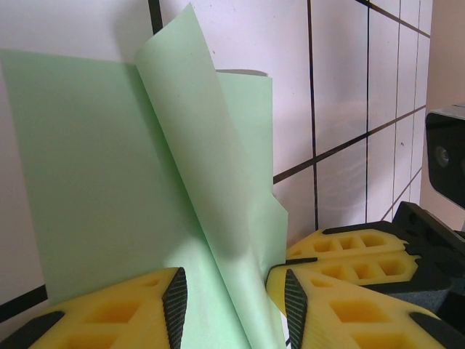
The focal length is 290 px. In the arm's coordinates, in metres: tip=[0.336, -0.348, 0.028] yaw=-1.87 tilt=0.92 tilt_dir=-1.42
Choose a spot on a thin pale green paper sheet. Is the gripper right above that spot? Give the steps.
Thin pale green paper sheet: pixel (243, 221)
Going straight down, the gripper lands at: (194, 265)
Error right in the picture ≈ 0.023 m
Error up in the picture ≈ 0.012 m
Picture right, in the arm's axes = (cos(yaw), sin(yaw)) = (cos(-1.87), sin(-1.87)) = (-0.295, -0.956)
Picture up, in the arm's axes = (-sin(yaw), cos(yaw)) = (0.956, -0.295)
Move = error right × picture right + error up × picture up = 0.023 × (-0.295, -0.956) + 0.012 × (0.956, -0.295) = (0.005, -0.026) m
Target = tip + move = (0.336, -0.348) + (0.005, -0.026) = (0.341, -0.374) m
Length of the move = √(0.005² + (-0.026)²) = 0.026 m
Lined up (within 0.02 m)? 0.026 ≥ 0.02, so no
